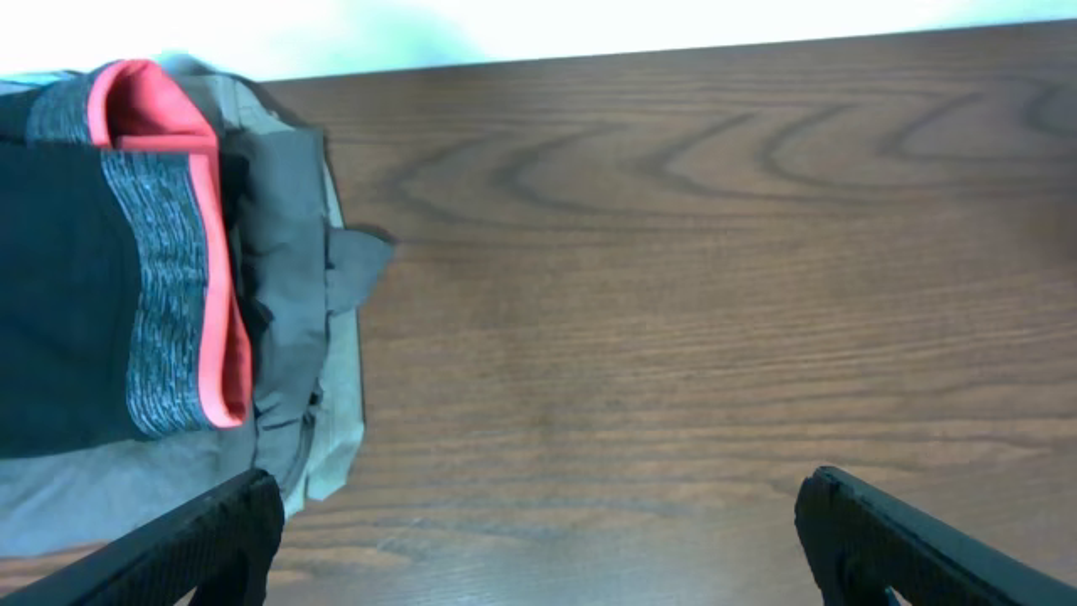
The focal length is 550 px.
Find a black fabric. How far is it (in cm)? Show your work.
Position in the image: (69, 275)
Endpoints: (71, 147), (71, 448)
Apparent span = 448 - 147 = 301 px
True span ≈ 15.0 cm
Distance from the camera = focal length · true span / apparent span = 550 · 15.0 / 301 = 27.4 cm
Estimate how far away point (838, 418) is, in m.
0.380
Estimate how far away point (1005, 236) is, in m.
0.425
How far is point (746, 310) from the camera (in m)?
0.395
